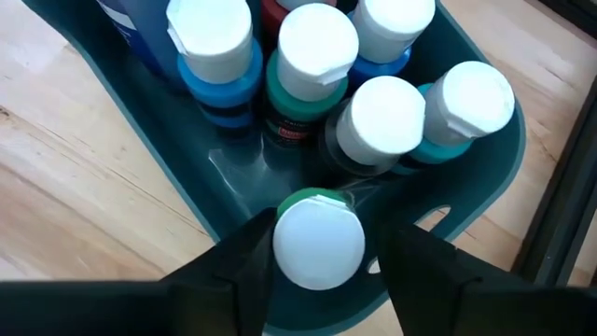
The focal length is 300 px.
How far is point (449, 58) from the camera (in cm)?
13.9
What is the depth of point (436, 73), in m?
0.15
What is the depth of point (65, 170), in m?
0.18
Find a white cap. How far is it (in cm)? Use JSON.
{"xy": [318, 41], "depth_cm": 10.0}
